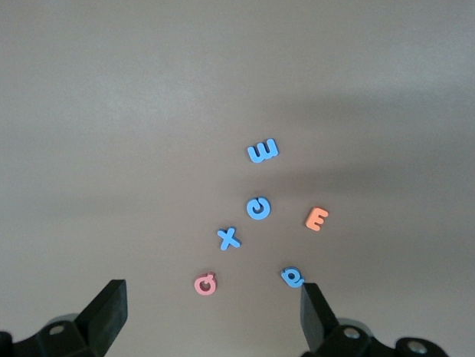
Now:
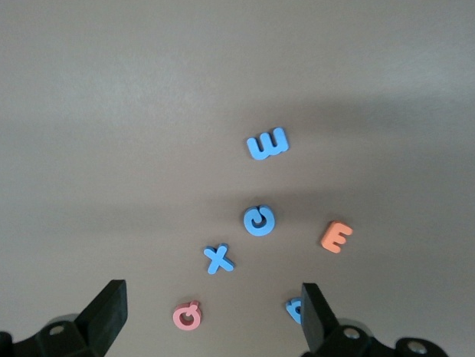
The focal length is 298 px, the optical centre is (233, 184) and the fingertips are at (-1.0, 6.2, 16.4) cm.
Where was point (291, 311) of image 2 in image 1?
[285, 277]
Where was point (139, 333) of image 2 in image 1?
[168, 299]
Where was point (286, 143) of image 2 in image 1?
[276, 150]
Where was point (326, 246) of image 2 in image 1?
[309, 225]
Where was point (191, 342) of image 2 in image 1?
[210, 305]
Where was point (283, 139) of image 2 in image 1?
[274, 147]
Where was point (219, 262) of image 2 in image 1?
[229, 241]
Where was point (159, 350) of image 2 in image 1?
[184, 312]
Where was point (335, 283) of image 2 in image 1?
[317, 254]
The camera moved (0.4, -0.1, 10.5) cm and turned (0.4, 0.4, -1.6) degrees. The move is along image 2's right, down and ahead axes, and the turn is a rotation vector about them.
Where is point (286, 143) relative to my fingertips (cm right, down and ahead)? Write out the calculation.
In image 1: (276, 150)
Lens distortion: small
With the camera's turn undone = (276, 150) rotated by (-0.4, -0.4, 1.6) degrees = (275, 153)
Shift in x = 275 - 286 = -11 px
Pixels from centre = 275 - 233 = 42 px
Depth = (focal length * move right - pixels from centre * move ahead) / shift = (298 * 0.4 - 42 * 10.5) / (-11) = (119.2 - 441) / (-11) = -321.8 / (-11) = 29.3 cm
Right of the camera = (x - centre x) * depth / focal length = (286 - 233) * 29.3 / 298 = 5.2 cm
Down from the camera = (y - centre y) * depth / focal length = (143 - 184) * 29.3 / 298 = -4.0 cm
Offset = (right, down, depth) - fingertips = (5.2, -4.0, 29.3) - (-1.0, 6.2, 16.4) = (6.2, -10.2, 12.9) cm
Is that point where the fingertips would close? no
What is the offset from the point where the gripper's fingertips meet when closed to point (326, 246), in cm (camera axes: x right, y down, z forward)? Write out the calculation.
In image 1: (309, 225)
Lens distortion: small
With the camera's turn undone = (309, 225) rotated by (-0.4, -0.4, 1.6) degrees = (306, 229)
Shift in x = 306 - 326 = -20 px
Pixels from centre = 306 - 233 = 73 px
Depth = (focal length * move right - pixels from centre * move ahead) / shift = (298 * 0.4 - 73 * 10.5) / (-20) = (119.2 - 766.5) / (-20) = -647.3 / (-20) = 32.4 cm
Right of the camera = (x - centre x) * depth / focal length = (326 - 233) * 32.4 / 298 = 10.1 cm
Down from the camera = (y - centre y) * depth / focal length = (246 - 184) * 32.4 / 298 = 6.7 cm
Offset = (right, down, depth) - fingertips = (10.1, 6.7, 32.4) - (-1.0, 6.2, 16.4) = (11.1, 0.5, 16.0) cm
Is that point where the fingertips would close? no
